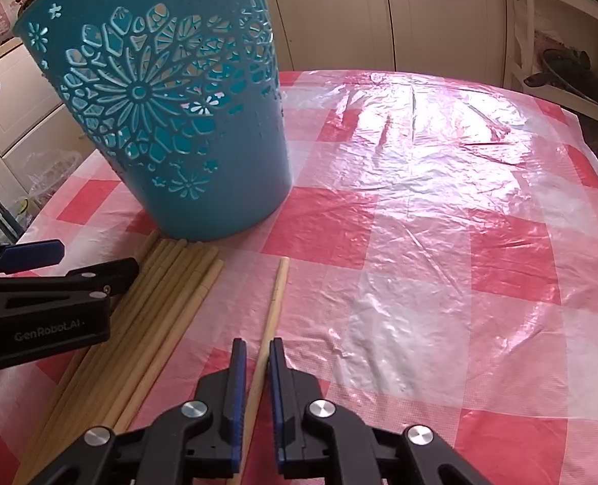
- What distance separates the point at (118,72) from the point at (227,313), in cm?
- ~11.7 cm.
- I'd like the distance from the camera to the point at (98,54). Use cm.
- ~8.3 cm.
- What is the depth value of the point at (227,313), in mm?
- ~142 mm.
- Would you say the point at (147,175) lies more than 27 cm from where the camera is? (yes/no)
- No.
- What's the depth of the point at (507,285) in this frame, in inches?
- ~5.0 in.
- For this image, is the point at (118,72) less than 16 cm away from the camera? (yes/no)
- Yes.
